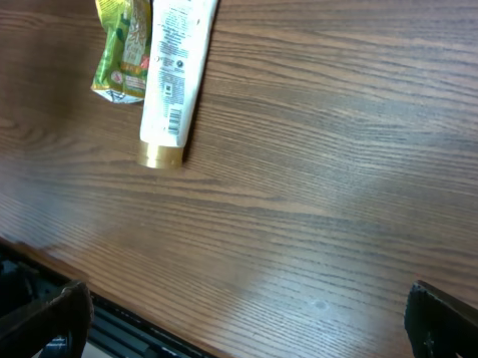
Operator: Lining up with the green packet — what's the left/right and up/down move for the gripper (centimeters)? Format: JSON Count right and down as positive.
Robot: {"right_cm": -14.0, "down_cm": -1.9}
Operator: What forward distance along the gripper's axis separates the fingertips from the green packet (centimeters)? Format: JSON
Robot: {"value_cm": 29.1}
